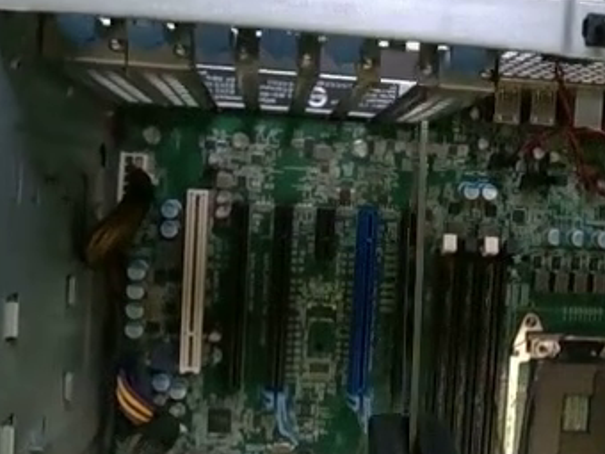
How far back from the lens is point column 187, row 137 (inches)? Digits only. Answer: 13.4
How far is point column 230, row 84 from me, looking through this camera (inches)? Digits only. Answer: 10.3
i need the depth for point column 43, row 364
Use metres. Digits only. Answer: 0.254
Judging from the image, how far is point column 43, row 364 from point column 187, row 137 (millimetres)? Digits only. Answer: 130
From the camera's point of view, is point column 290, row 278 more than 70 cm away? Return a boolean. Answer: False
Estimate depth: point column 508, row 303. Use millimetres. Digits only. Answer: 348
